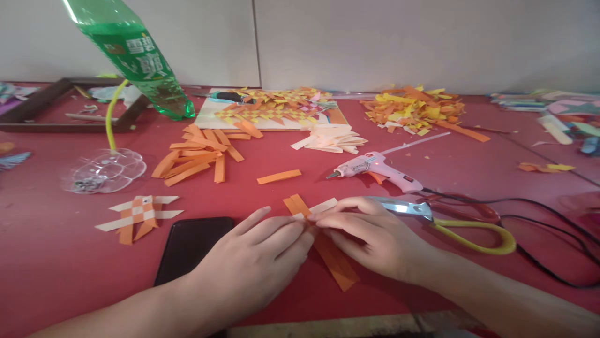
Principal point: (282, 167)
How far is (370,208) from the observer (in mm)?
178

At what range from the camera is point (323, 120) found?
34.0 centimetres

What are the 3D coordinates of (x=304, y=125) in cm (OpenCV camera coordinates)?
(4.9, -12.3, 32.2)

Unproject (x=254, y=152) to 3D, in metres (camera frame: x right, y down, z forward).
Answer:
(-0.051, -0.038, 0.279)

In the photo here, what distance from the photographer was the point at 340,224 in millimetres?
158

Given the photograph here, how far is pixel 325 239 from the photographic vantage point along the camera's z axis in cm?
18.7

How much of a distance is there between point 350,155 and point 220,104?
332 mm

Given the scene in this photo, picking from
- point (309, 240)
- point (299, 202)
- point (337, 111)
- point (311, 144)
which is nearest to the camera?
point (309, 240)

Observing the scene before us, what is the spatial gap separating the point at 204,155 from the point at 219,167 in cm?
4.2

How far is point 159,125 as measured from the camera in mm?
311

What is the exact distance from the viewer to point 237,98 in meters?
0.36

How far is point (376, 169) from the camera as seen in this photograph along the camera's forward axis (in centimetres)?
24.5

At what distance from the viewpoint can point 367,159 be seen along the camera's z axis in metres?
0.25

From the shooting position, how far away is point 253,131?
30.1cm

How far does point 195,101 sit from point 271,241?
44.4cm

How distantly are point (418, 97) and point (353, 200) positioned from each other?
41.3 centimetres

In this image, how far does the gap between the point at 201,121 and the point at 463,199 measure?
519 millimetres

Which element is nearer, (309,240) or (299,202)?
(309,240)

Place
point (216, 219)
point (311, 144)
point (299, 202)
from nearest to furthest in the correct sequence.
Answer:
point (216, 219) < point (299, 202) < point (311, 144)

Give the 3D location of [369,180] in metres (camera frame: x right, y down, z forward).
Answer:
(0.151, 0.029, 0.255)

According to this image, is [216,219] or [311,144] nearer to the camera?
[216,219]

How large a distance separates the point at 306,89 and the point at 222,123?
25.9 centimetres

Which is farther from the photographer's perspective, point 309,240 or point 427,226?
point 427,226
